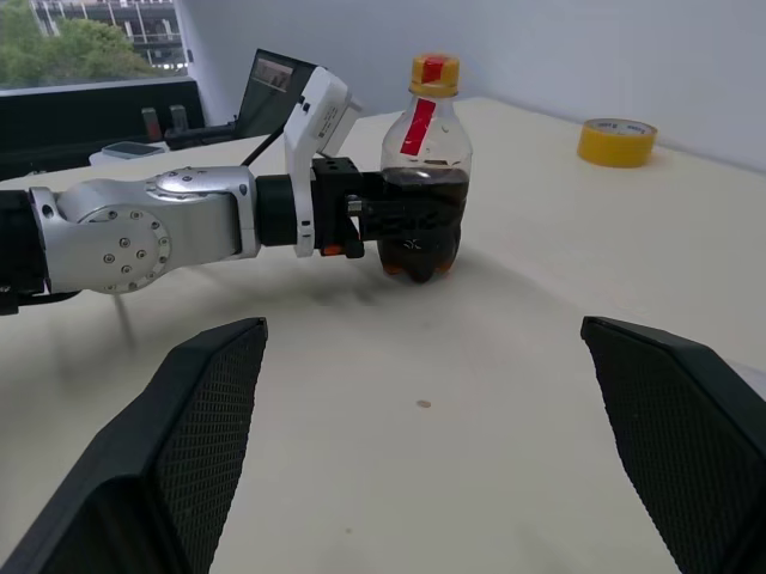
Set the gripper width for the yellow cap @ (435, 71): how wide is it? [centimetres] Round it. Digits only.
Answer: 3
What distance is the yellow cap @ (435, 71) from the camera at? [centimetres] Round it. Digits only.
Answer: 31
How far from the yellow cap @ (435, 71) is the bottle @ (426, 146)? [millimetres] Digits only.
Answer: 48
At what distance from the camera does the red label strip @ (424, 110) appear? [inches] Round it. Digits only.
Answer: 13
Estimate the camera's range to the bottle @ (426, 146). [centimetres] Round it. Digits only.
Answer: 32
